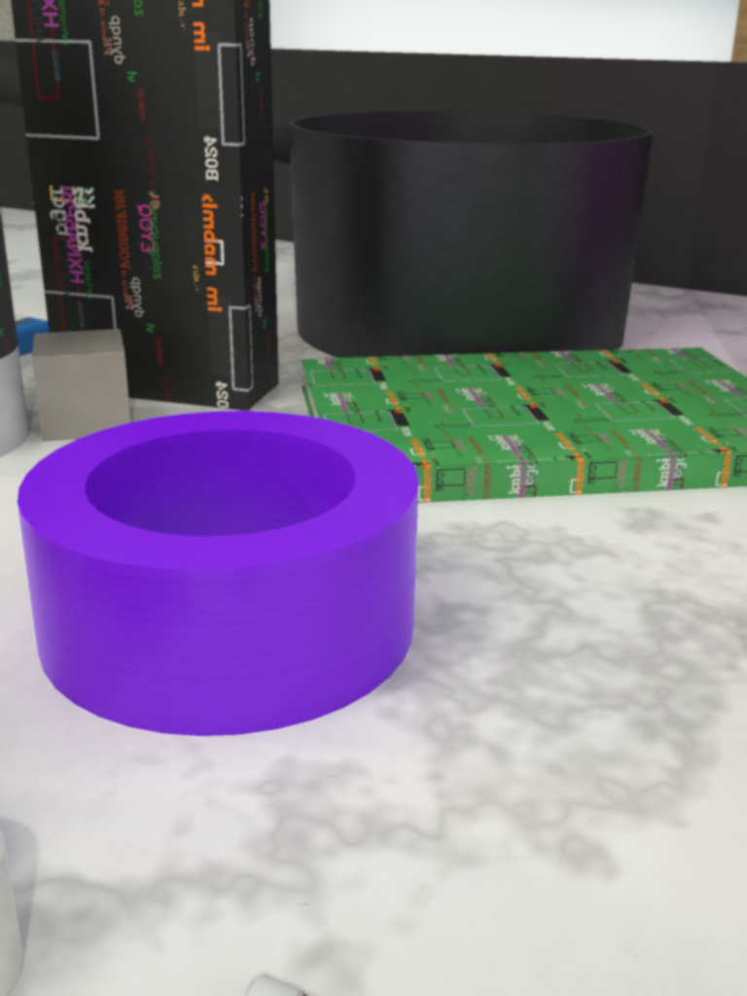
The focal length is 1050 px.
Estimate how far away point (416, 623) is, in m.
0.320
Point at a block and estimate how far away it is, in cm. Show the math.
Pixel: (80, 382)
Opposite edges: (36, 388), (125, 380)
Span in the image = √((125 − 36)² + (388 − 380)²) = 89 px
Actual span ≈ 3.7 cm
Distance from the camera = focal length × actual span ÷ span in the image = 1050 × 3.7 ÷ 89 = 43.7 cm
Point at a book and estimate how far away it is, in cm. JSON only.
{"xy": [546, 419], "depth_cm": 44.4}
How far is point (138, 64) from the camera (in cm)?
44.0
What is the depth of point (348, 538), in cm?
26.5
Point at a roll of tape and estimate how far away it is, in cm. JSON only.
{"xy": [221, 596], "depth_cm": 25.2}
